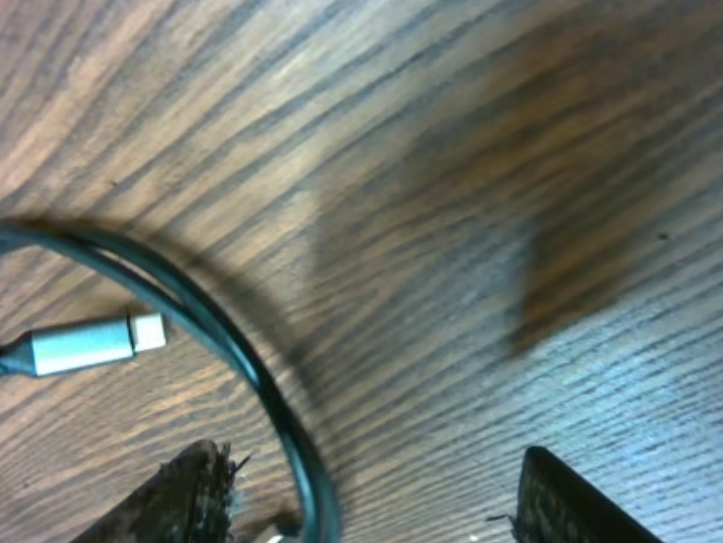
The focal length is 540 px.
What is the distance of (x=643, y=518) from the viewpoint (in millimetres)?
120

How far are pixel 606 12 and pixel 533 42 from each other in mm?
11

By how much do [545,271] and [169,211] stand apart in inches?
3.14

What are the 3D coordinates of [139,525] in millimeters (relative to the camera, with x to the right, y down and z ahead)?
(-26, 30, 64)

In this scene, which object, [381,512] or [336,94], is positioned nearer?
[336,94]

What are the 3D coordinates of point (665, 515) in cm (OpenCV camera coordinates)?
(6.8, 5.5, 11.8)

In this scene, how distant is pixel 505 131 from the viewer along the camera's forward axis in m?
0.09

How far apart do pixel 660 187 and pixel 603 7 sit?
0.03 m

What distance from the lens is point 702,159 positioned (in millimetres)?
86

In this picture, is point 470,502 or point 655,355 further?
point 470,502

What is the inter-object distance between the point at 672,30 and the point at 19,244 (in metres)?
0.14

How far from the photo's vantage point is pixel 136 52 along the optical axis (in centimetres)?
10.5

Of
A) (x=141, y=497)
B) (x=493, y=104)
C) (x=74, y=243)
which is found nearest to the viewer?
(x=141, y=497)

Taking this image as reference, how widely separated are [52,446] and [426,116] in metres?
0.15

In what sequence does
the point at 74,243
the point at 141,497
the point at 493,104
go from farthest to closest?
the point at 74,243
the point at 493,104
the point at 141,497

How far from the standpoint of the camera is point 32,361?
142 mm

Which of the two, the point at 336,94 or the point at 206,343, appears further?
the point at 206,343

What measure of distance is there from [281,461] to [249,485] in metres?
0.01

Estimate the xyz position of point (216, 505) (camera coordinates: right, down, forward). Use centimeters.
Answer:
(-2.2, 3.6, 8.4)

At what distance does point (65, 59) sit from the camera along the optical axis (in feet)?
0.36

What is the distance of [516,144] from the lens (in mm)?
93

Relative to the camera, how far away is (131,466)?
0.535ft

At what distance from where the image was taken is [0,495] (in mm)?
190
